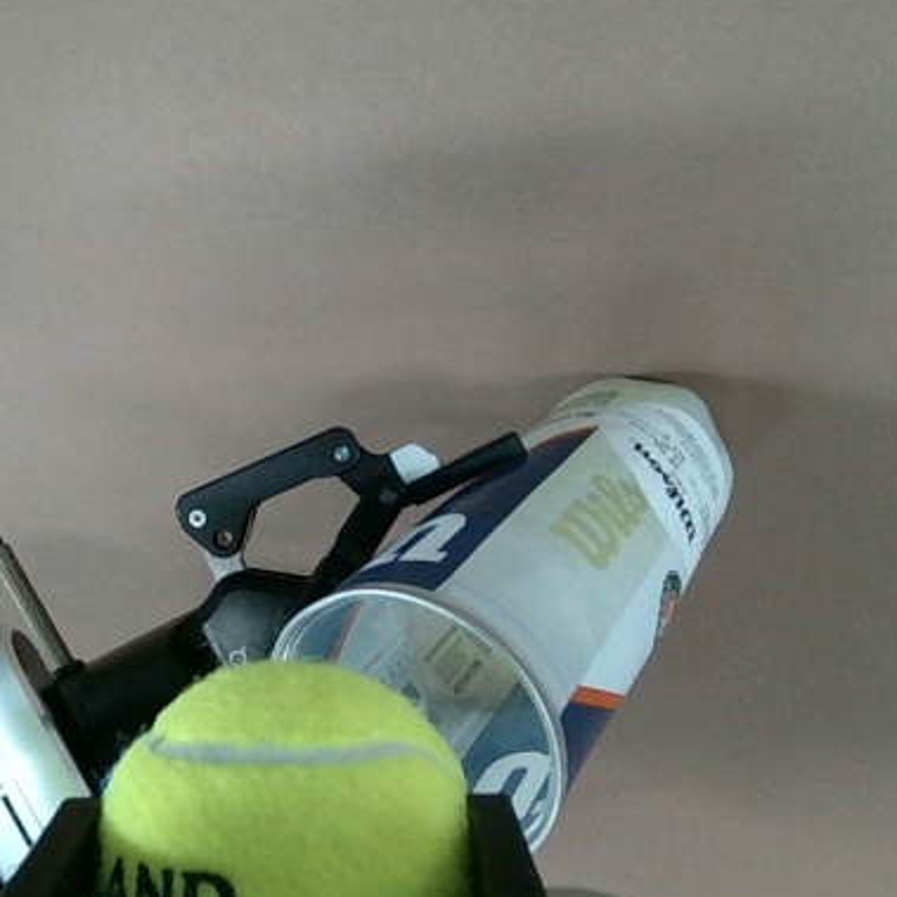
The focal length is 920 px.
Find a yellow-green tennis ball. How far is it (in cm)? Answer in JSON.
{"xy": [285, 895], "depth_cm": 12.0}
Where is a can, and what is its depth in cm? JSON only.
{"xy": [517, 611], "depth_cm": 20.3}
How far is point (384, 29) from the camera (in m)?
0.36
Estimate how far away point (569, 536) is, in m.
0.23
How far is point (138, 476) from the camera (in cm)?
53.5
